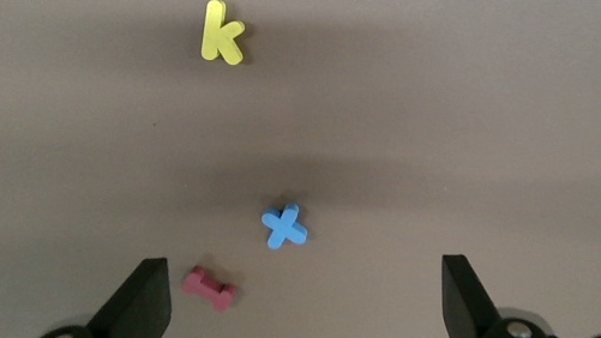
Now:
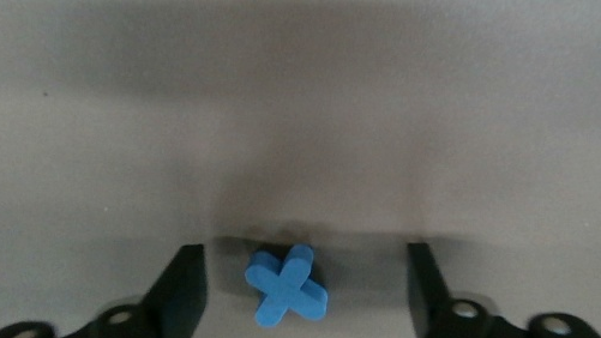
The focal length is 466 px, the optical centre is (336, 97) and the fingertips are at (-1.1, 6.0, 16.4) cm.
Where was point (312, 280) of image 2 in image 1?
[297, 222]
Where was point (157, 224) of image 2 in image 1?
[213, 190]
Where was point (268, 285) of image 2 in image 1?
[274, 225]
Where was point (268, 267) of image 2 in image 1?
[274, 214]
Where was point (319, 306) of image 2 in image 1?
[302, 235]
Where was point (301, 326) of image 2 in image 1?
[293, 248]
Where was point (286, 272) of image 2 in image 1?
[283, 217]
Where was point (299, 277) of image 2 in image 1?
[290, 220]
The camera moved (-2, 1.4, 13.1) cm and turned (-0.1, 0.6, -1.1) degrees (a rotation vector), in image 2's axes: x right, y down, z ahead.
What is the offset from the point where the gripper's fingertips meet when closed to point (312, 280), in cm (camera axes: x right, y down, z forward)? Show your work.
Same point in image 1: (297, 222)
Lens distortion: small
Corrected for the turn = (297, 222) rotated by (0.1, -0.6, 1.1) degrees = (290, 220)
Disparity in y = 220 − 280 = -60 px
Pixels from centre = 220 − 97 = 123 px
Depth = (focal length × move down − pixels from centre × move ahead) / disparity = (466 × 1.4 − 123 × 13.1) / (-60) = (652.4 − 1611.3) / (-60) = -958.9 / (-60) = 16.0 cm
Right of the camera = (x − centre x) × depth / focal length = (312 − 336) × 16.0 / 466 = -0.8 cm
Down from the camera = (y − centre y) × depth / focal length = (280 − 97) × 16.0 / 466 = 6.3 cm
From the fingertips = (right, down, depth) − fingertips = (-0.8, 6.3, 16.0) − (-1.1, 6.0, 16.4) = (0.3, 0.3, -0.4) cm
Between the fingers? yes
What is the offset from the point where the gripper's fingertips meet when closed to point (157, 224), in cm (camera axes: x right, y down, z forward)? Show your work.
Same point in image 1: (213, 190)
Lens distortion: small
Corrected for the turn = (213, 190) rotated by (0.1, -0.6, 1.1) degrees = (206, 187)
Disparity in x = 206 − 157 = 49 px
Pixels from centre = 206 − 336 = -130 px
Depth = (focal length × move right − pixels from centre × move ahead) / disparity = (466 × (-2) − (-130) × 13.1) / 49 = (-932 − (-1703)) / 49 = 771 / 49 = 15.7 cm
Right of the camera = (x − centre x) × depth / focal length = (157 − 336) × 15.7 / 466 = -6.0 cm
Down from the camera = (y − centre y) × depth / focal length = (224 − 97) × 15.7 / 466 = 4.3 cm
From the fingertips = (right, down, depth) − fingertips = (-6.0, 4.3, 15.7) − (-1.1, 6.0, 16.4) = (-4.9, -1.7, -0.7) cm
Between the fingers? maybe
